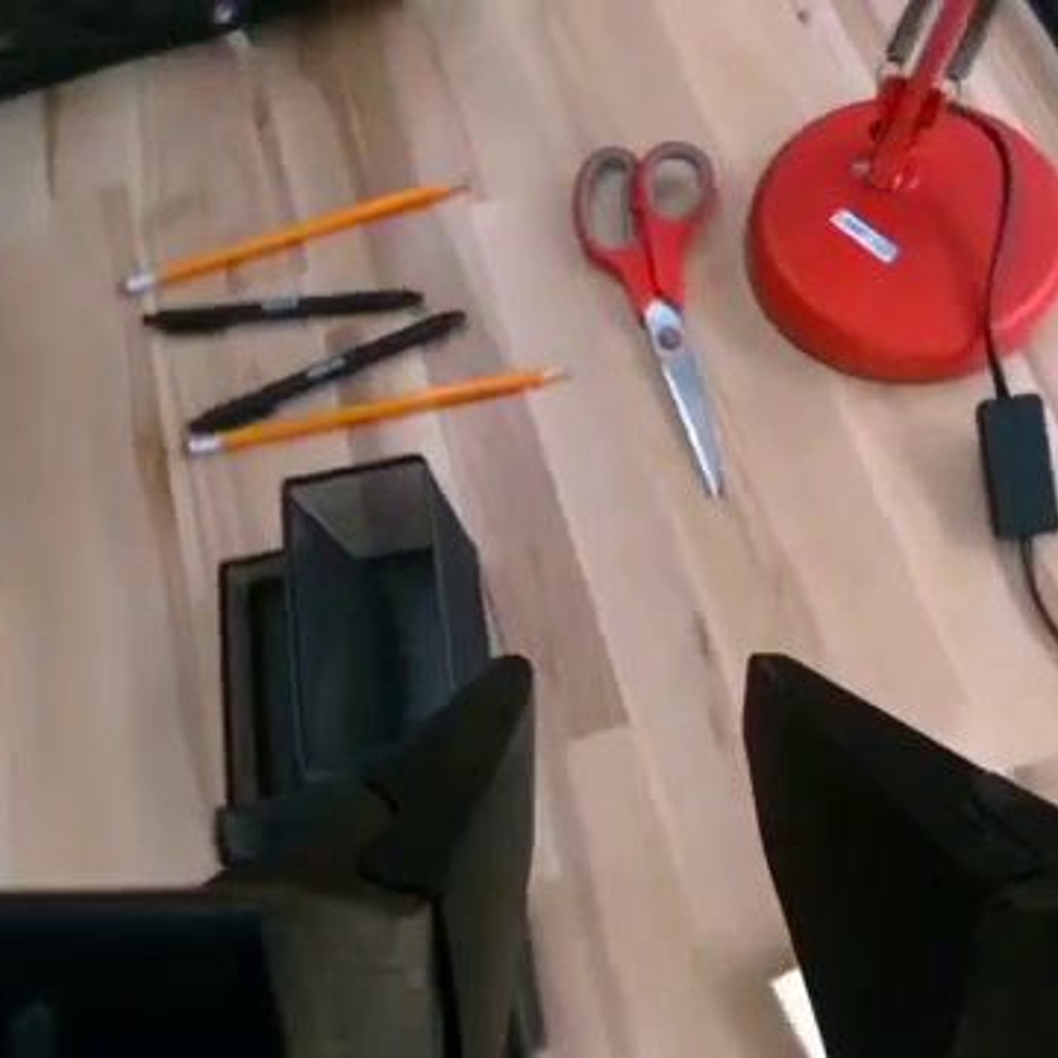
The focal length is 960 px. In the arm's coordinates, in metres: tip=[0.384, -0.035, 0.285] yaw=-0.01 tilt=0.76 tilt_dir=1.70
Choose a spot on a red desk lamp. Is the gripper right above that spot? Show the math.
Red desk lamp: pixel (880, 192)
Where the gripper would land: (682, 859)
Offset right in the image ≈ 0.104 m
Offset up in the image ≈ 0.292 m
Image right, in the arm's axes = (cos(yaw), sin(yaw)) = (cos(-0.01), sin(-0.01)) = (1.000, -0.010)
Image up, in the arm's axes = (-sin(yaw), cos(yaw)) = (0.010, 1.000)
Move = offset right * image right + offset up * image up = 0.104 * (1.000, -0.010) + 0.292 * (0.010, 1.000) = (0.107, 0.291) m
Goal = tip + move = (0.384, -0.035) + (0.107, 0.291) = (0.491, 0.256) m
Length of the move = sqrt(0.107^2 + 0.291^2) = 0.310 m
Lined up (within 0.02 m)? 0.310 >= 0.02, so no
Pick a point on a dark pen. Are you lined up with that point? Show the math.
Dark pen: pixel (254, 407)
Where the gripper would land: (682, 859)
Offset right in the image ≈ -0.198 m
Offset up in the image ≈ 0.207 m
Image right, in the arm's axes = (cos(yaw), sin(yaw)) = (cos(-0.01), sin(-0.01)) = (1.000, -0.010)
Image up, in the arm's axes = (-sin(yaw), cos(yaw)) = (0.010, 1.000)
Move = offset right * image right + offset up * image up = -0.198 * (1.000, -0.010) + 0.207 * (0.010, 1.000) = (-0.196, 0.209) m
Goal = tip + move = (0.384, -0.035) + (-0.196, 0.209) = (0.188, 0.174) m
Length of the move = sqrt((-0.196)^2 + 0.209^2) = 0.287 m
Lined up (within 0.02 m)? 0.287 >= 0.02, so no
